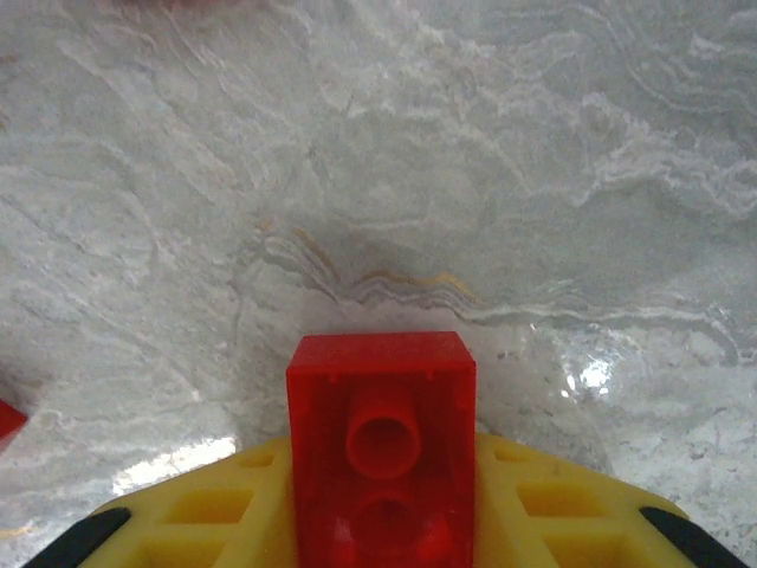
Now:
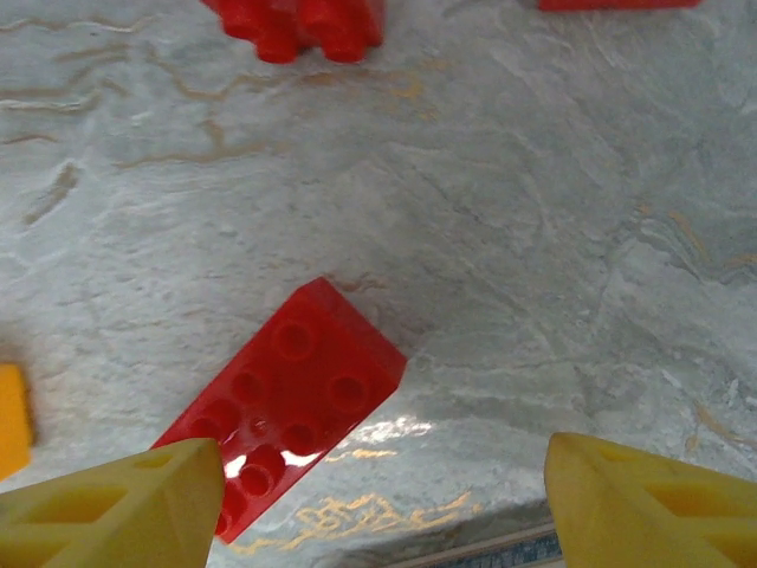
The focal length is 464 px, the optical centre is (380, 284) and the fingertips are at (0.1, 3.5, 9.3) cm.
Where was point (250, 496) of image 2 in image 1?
out of view
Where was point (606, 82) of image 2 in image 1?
[199, 82]
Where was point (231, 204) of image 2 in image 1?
out of view
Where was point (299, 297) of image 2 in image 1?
out of view
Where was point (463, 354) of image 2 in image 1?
[94, 405]
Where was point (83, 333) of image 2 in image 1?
out of view
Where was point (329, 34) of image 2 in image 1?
out of view
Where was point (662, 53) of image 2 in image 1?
[256, 50]
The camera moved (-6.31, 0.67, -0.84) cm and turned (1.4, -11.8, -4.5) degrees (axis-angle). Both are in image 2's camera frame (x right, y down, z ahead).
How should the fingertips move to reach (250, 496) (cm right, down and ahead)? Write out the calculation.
In image 1: out of view, so can't triangulate
Depth: about 10.9 cm
Right of the camera = (x - centre x) * depth / focal length = (250 - 380) * 10.9 / 464 = -3.1 cm
Down from the camera = (y - centre y) * depth / focal length = (496 - 284) * 10.9 / 464 = 5.0 cm
From the fingertips = (right, down, depth) - fingertips = (-3.1, 5.0, 10.9) - (0.1, 3.5, 9.3) = (-3.2, 1.5, 1.6) cm
Between the fingers? no
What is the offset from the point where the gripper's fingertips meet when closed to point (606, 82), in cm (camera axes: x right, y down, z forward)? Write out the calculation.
In image 1: (199, 82)
Lens distortion: small
Without the rotation = (199, 82) rotated by (-1.4, 11.8, 4.5) degrees = (318, 96)
Shift in x = 318 - 606 = -288 px
Pixels from centre = 318 - 380 = -62 px
Depth = (focal length * move right - pixels from centre * move ahead) / shift = (464 * (-6.31) - (-62) * (-0.84)) / (-288) = (-2927.84 - 52.08) / (-288) = -2979.92 / (-288) = 10.3 cm
Right of the camera = (x - centre x) * depth / focal length = (606 - 380) * 10.3 / 464 = 5.0 cm
Down from the camera = (y - centre y) * depth / focal length = (82 - 284) * 10.3 / 464 = -4.5 cm
From the fingertips = (right, down, depth) - fingertips = (5.0, -4.5, 10.3) - (0.1, 3.5, 9.3) = (4.9, -8.0, 1.0) cm
Between the fingers? no
